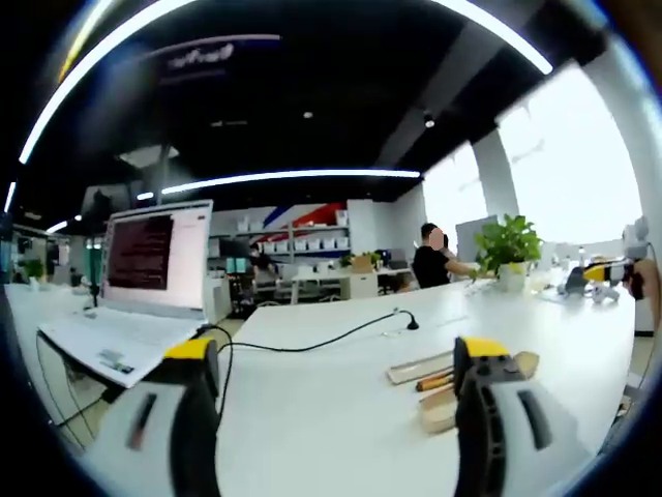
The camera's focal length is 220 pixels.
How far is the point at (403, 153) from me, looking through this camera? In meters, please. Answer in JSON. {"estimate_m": 3.469}
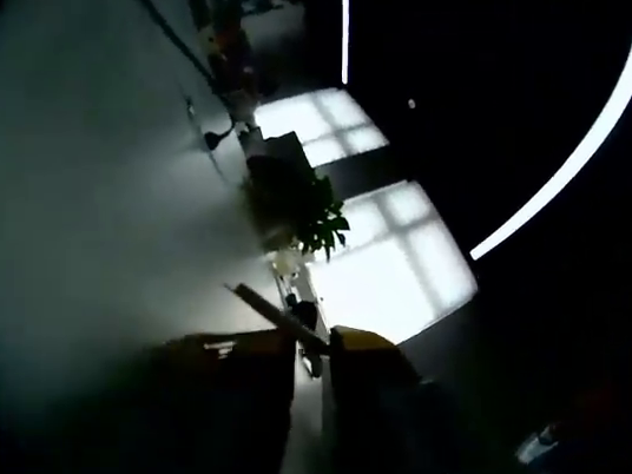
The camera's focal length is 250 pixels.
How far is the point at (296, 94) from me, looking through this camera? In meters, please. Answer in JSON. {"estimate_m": 3.700}
